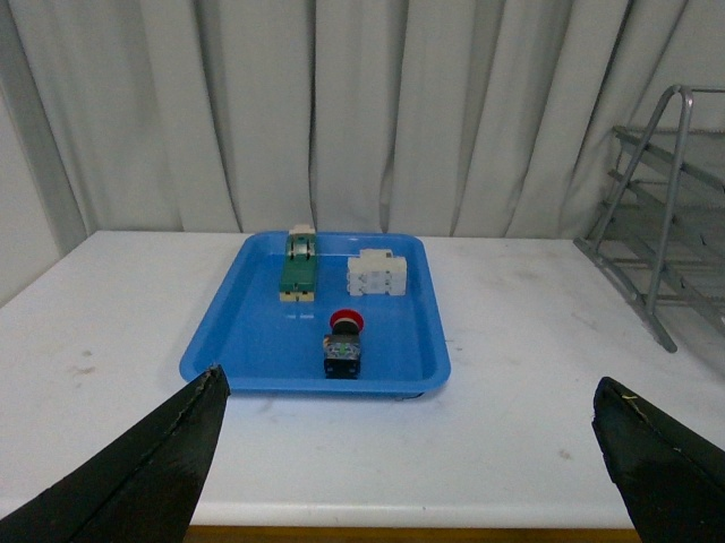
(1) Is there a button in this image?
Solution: Yes
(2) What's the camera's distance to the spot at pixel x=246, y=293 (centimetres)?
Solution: 59.1 cm
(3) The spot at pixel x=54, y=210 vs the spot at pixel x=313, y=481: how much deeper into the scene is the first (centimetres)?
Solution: 30.3 cm
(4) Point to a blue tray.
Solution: x=228, y=341
